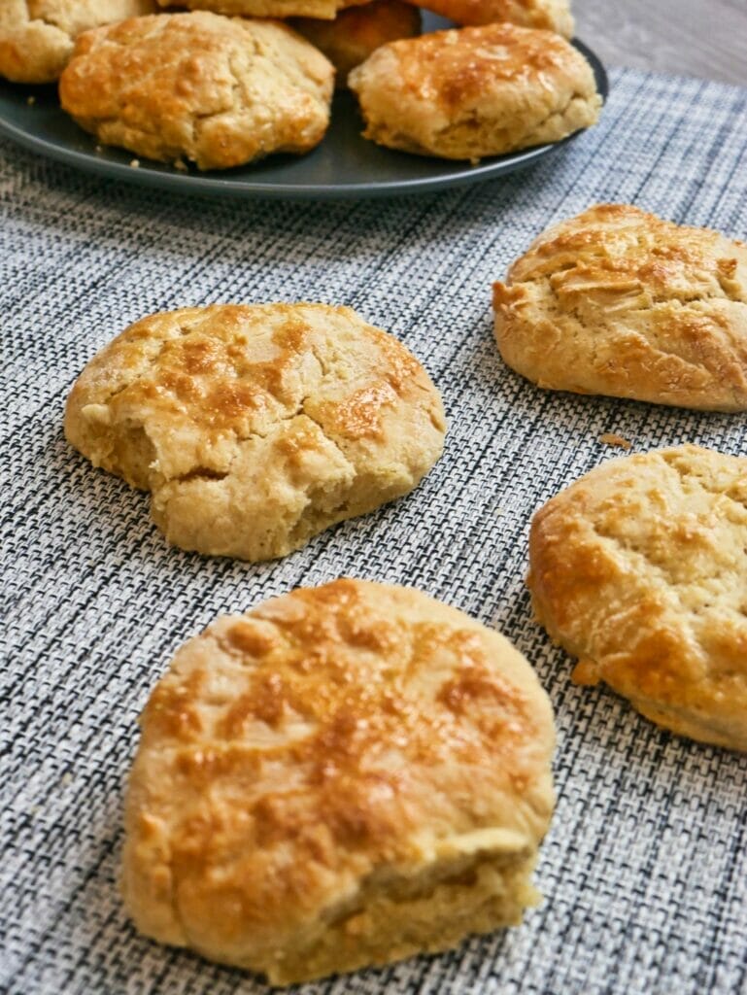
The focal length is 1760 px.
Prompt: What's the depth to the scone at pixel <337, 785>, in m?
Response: approx. 0.302 meters

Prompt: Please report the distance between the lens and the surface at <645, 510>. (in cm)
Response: approx. 36.5 centimeters

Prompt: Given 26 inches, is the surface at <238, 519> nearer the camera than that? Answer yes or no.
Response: yes

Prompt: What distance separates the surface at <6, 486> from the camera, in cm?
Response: approx. 39.9 centimeters

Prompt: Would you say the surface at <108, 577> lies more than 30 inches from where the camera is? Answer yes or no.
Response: no

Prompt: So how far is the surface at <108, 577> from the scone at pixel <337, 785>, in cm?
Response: approx. 9.4 centimeters

